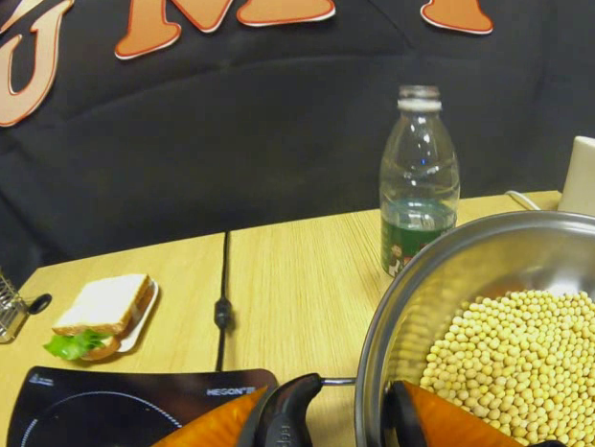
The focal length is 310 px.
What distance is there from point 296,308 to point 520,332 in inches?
8.32

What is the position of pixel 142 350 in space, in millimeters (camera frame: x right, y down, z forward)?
(-166, 143, 264)

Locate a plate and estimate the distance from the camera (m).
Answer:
(133, 335), 0.273 m

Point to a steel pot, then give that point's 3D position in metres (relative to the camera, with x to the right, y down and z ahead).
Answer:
[481,242], at (0.117, 0.011, 0.170)

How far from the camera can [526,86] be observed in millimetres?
427

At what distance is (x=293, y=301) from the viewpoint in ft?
1.022

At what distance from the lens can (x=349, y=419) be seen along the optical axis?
6.79 inches

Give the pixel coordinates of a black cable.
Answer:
[222, 309]

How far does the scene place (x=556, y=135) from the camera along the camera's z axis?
0.480 meters

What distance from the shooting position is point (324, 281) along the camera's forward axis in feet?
1.103

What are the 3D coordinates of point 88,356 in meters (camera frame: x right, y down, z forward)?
(-0.228, 0.149, 0.240)

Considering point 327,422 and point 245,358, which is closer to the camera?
point 327,422

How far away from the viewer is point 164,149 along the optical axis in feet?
1.555

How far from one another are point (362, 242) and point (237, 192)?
246mm

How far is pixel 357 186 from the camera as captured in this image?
1.750 feet

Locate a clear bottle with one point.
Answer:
[419, 179]

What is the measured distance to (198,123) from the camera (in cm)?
45.7

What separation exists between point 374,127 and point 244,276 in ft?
1.113

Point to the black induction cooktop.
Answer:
[98,414]

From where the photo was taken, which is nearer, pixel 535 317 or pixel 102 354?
pixel 535 317

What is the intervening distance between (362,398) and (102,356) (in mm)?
290

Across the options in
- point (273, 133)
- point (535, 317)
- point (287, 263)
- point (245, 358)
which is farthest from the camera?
point (273, 133)
